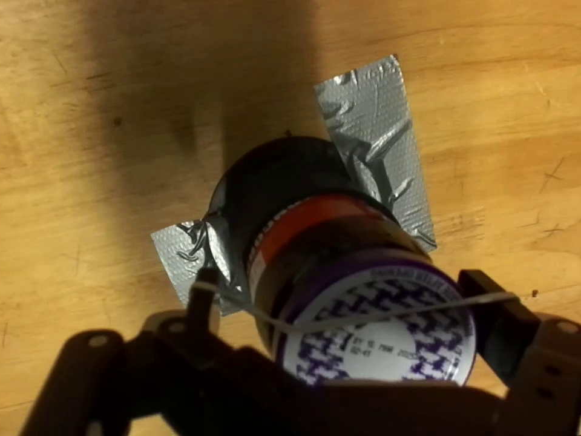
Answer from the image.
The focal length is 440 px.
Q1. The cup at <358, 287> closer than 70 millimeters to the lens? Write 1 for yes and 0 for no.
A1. 0

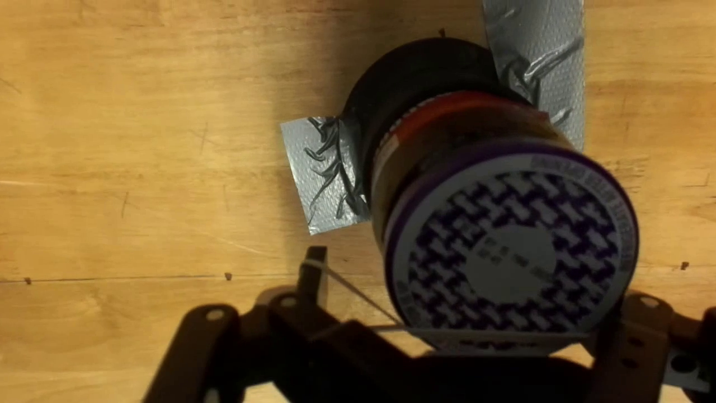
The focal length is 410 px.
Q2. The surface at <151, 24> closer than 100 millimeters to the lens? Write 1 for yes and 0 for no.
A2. 0

